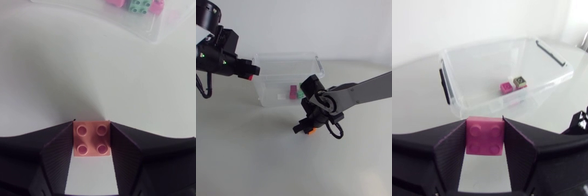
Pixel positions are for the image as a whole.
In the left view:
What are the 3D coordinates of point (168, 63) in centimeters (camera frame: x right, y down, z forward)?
(9.5, -4.5, 14.3)

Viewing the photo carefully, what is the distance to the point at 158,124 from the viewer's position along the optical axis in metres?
0.126

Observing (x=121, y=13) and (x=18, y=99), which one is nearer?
(x=18, y=99)

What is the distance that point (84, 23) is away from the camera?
144 millimetres

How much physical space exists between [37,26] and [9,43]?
4.6 cm

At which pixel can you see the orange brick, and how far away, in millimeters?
[92,139], 104 millimeters

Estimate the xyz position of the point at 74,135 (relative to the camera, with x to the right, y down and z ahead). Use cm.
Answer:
(-2.1, 3.3, 10.4)

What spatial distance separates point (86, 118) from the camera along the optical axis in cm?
12.1

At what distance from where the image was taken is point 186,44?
0.156 m

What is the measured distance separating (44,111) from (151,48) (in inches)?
6.02

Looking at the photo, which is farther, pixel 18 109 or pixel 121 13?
pixel 121 13

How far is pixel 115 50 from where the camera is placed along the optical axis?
0.139m

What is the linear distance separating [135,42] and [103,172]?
0.159m

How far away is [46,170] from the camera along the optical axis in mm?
45

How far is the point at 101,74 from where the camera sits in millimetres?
131

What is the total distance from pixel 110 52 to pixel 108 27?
0.040 metres

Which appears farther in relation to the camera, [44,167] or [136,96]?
[136,96]

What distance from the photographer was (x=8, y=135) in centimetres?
10.9
